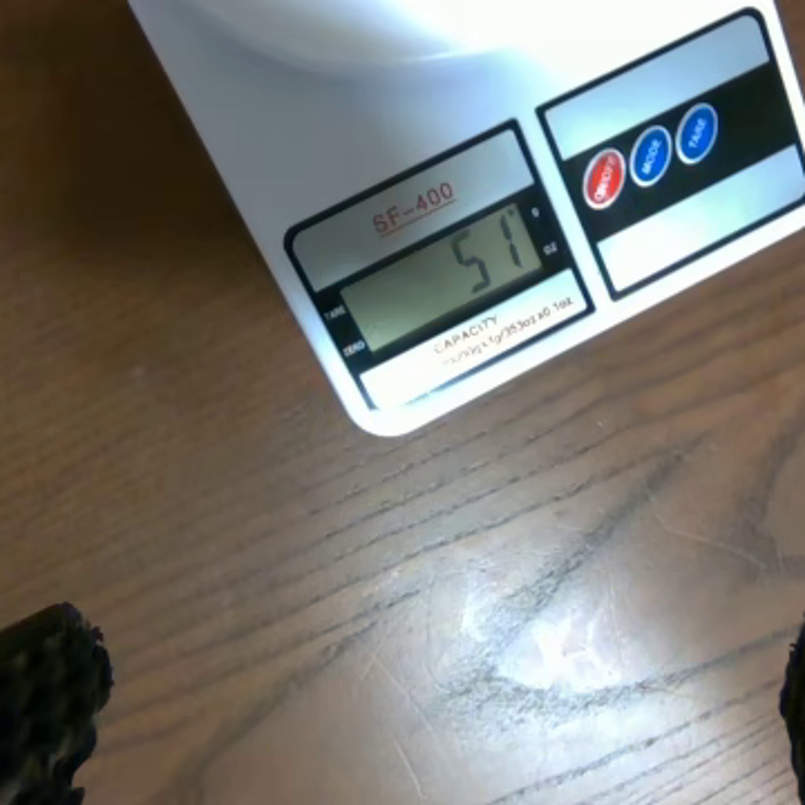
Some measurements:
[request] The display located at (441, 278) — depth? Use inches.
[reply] Seen from the camera, the display located at (441, 278) lies at a depth of 7.5 inches.
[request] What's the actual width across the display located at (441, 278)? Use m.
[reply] The display located at (441, 278) has a width of 0.017 meters.
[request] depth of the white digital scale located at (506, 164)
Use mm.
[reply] In this image, the depth of the white digital scale located at (506, 164) is roughly 187 millimeters.
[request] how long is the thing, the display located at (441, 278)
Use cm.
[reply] At its longest, the display located at (441, 278) measures roughly 5.0 centimeters.
